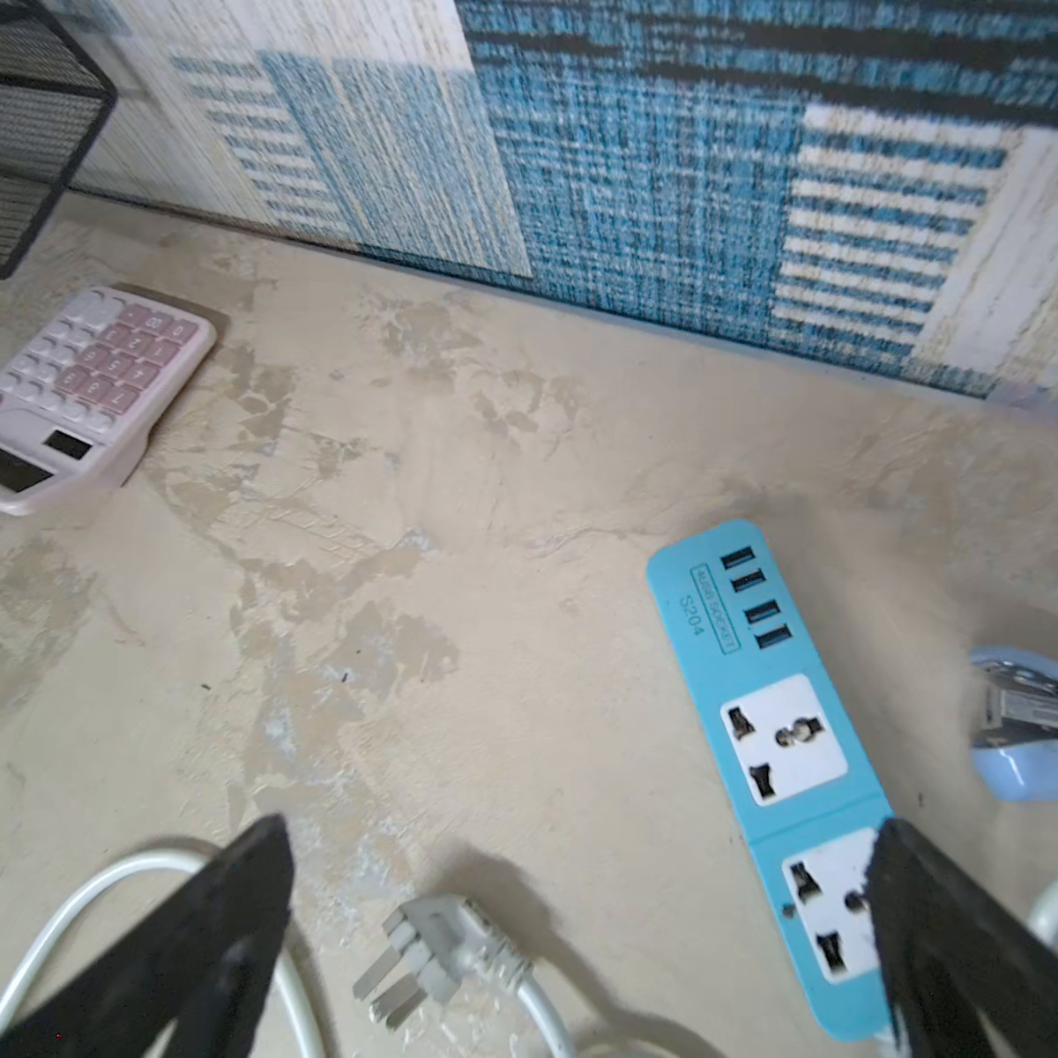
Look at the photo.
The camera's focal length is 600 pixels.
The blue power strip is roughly five centimetres across.
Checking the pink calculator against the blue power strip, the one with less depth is the blue power strip.
